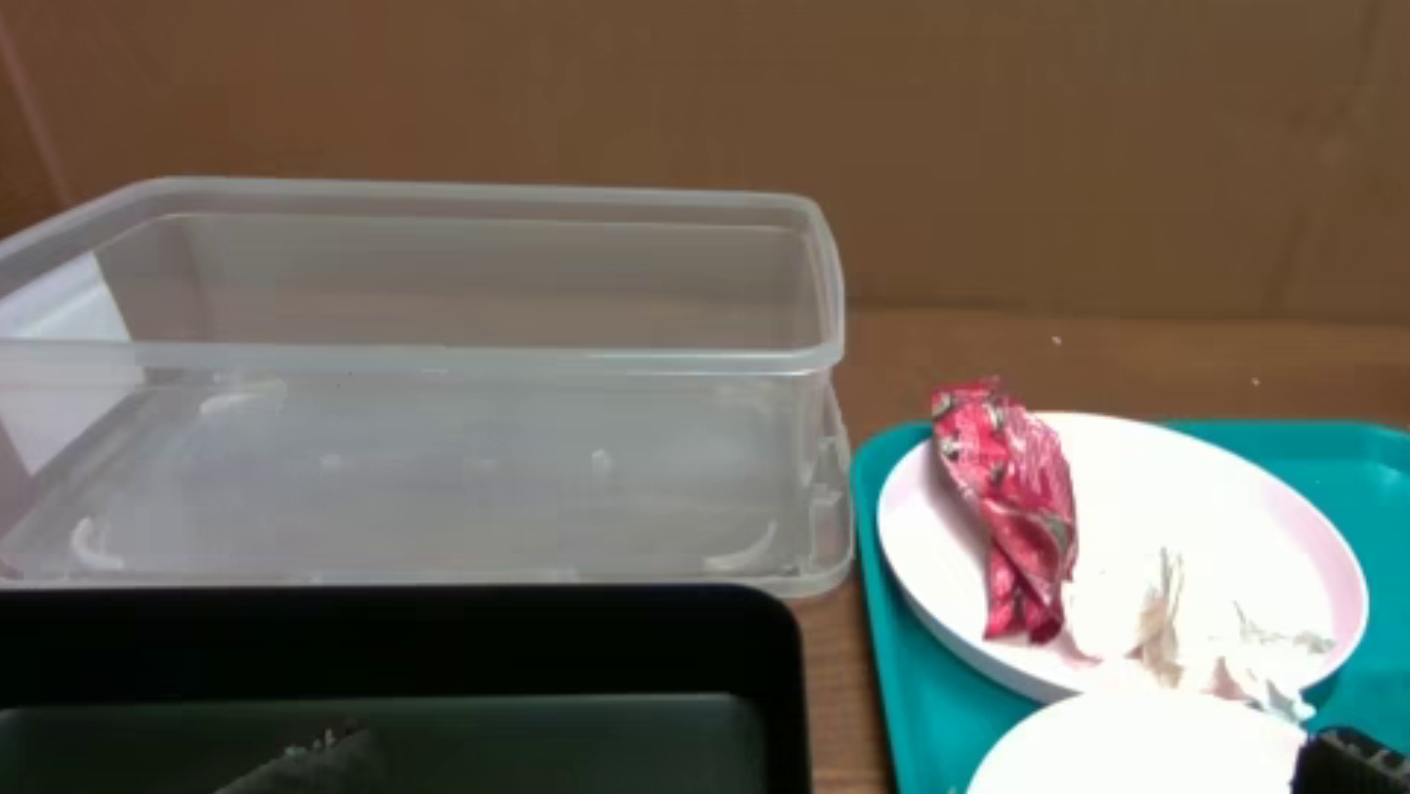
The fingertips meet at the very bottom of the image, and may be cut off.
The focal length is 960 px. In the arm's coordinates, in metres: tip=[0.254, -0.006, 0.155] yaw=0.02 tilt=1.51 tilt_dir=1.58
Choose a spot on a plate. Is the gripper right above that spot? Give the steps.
Plate: at (1250, 558)
Spot straight below the gripper: below the picture
Gap right in the picture ≈ 0.178 m
Gap up in the picture ≈ 0.243 m
Picture right, in the arm's axes = (cos(yaw), sin(yaw)) = (cos(0.02), sin(0.02)) = (1.000, 0.020)
Picture up, in the arm's axes = (-sin(yaw), cos(yaw)) = (-0.020, 1.000)
Move = gap right × picture right + gap up × picture up = 0.178 × (1.000, 0.020) + 0.243 × (-0.020, 1.000) = (0.173, 0.247) m
New position = tip + move = (0.254, -0.006) + (0.173, 0.247) = (0.427, 0.241) m
Length of the move = √(0.173² + 0.247²) = 0.302 m
Lined up (within 0.02 m)? 0.302 ≥ 0.02, so no
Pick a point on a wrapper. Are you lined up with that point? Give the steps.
Wrapper: at (1009, 508)
Spot straight below the gripper: below the picture
Gap right in the picture ≈ 0.075 m
Gap up in the picture ≈ 0.242 m
Picture right, in the arm's axes = (cos(yaw), sin(yaw)) = (cos(0.02), sin(0.02)) = (1.000, 0.020)
Picture up, in the arm's axes = (-sin(yaw), cos(yaw)) = (-0.020, 1.000)
Move = gap right × picture right + gap up × picture up = 0.075 × (1.000, 0.020) + 0.242 × (-0.020, 1.000) = (0.070, 0.243) m
New position = tip + move = (0.254, -0.006) + (0.070, 0.243) = (0.324, 0.237) m
Length of the move = √(0.070² + 0.243²) = 0.253 m
Lined up (within 0.02 m)? 0.253 ≥ 0.02, so no
